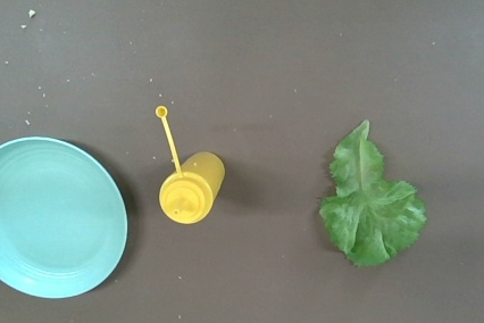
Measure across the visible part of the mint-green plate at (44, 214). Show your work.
Physical size ~ 19.7 cm
Edges: (45, 138), (45, 297)
Apparent size = 297 - 138 = 159 px
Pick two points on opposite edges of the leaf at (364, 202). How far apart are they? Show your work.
Physical size ~ 14.0 cm
Edges: (334, 159), (399, 251)
Apparent size = sqrt((399 - 334)**2 + (251 - 159)**2) = 113 px
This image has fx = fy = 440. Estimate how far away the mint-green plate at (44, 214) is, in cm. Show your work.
Depth = focal length * physical size / apparent size = 440 * 19.7 / 159 = 54.5 cm
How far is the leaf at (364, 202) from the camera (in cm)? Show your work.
Depth = focal length * physical size / apparent size = 440 * 14.0 / 113 = 54.5 cm
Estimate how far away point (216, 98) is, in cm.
50.8
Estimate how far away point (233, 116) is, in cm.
51.2
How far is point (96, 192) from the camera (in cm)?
52.7
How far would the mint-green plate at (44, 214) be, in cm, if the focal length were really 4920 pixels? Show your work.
Depth = focal length * physical size / apparent size = 4920 * 19.7 / 159 = 609.6 cm
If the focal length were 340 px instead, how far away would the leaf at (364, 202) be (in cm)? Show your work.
Depth = focal length * physical size / apparent size = 340 * 14.0 / 113 = 42.1 cm
